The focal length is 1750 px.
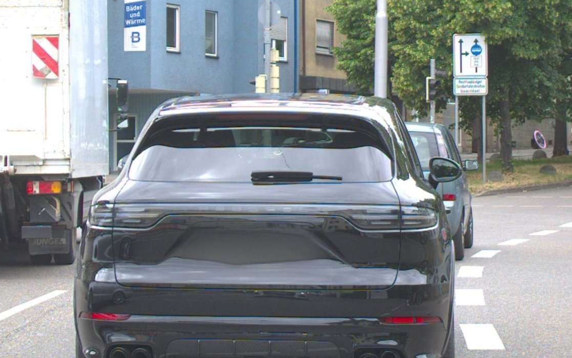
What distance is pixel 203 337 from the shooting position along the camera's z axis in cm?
828

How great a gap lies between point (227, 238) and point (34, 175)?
28.1 ft

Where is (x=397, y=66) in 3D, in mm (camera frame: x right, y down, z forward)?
(2900, -2906, 45494)

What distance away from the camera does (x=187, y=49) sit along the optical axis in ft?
196

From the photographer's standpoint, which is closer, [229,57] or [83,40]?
[83,40]

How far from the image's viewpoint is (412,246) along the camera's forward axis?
812cm

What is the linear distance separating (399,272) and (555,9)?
39.1 m

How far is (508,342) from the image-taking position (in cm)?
1221

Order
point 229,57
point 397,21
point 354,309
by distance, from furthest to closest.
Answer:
point 229,57 → point 397,21 → point 354,309

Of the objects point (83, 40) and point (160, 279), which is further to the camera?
point (83, 40)

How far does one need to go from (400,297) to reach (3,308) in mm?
6712

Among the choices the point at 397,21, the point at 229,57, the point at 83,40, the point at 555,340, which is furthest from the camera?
the point at 229,57

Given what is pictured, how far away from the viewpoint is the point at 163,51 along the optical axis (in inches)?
2304

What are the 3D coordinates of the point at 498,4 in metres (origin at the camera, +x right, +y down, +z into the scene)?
(5.49, -4.48, 45.19)

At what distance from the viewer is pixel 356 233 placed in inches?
322

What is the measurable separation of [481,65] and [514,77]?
2141 millimetres

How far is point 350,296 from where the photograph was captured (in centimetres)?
808

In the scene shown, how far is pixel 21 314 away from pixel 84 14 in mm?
4168

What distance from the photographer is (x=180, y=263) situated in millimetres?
8396

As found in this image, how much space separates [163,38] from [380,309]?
50.9m

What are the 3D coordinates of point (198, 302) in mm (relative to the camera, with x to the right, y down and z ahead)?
(-405, 568, 8097)

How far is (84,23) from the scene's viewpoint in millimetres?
16829

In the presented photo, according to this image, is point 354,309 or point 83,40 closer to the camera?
point 354,309
